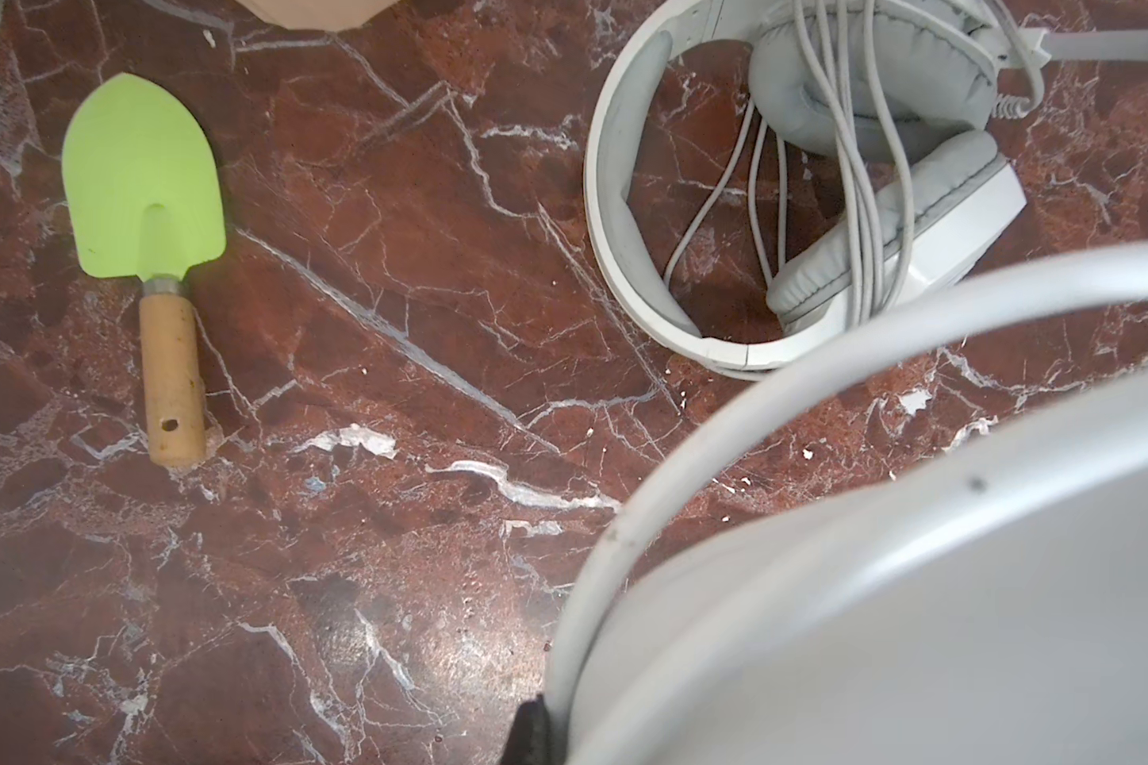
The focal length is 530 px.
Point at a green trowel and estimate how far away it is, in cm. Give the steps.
Location: (136, 159)
Edges: (118, 74), (199, 461)
Apparent size = √((199 - 118)² + (461 - 74)²) = 395 px
Physical size ≈ 19.3 cm
Depth = focal length · physical size / apparent size = 530 · 19.3 / 395 = 25.9 cm
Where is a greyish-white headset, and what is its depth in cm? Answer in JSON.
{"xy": [908, 73], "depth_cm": 23.2}
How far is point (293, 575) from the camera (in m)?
0.301
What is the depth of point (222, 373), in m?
0.292
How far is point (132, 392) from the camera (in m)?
0.287
